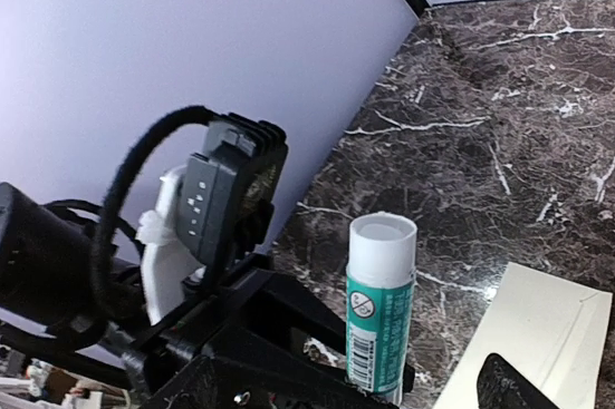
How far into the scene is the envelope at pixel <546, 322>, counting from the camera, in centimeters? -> 32.5
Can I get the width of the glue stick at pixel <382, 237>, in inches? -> 0.8
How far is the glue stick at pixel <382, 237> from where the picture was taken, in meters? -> 0.117
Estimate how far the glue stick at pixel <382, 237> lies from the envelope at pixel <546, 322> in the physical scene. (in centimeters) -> 30.5
